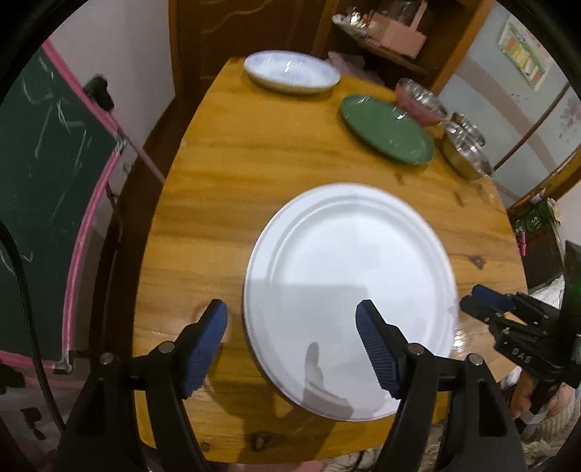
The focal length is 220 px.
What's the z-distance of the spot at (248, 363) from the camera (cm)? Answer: 16.0
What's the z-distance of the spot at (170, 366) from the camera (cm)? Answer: 6.4
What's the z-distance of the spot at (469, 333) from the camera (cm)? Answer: 20.3
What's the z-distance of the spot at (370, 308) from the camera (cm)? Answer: 10.6
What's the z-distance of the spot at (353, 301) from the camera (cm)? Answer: 19.0
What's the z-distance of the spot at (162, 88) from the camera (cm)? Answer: 91.8
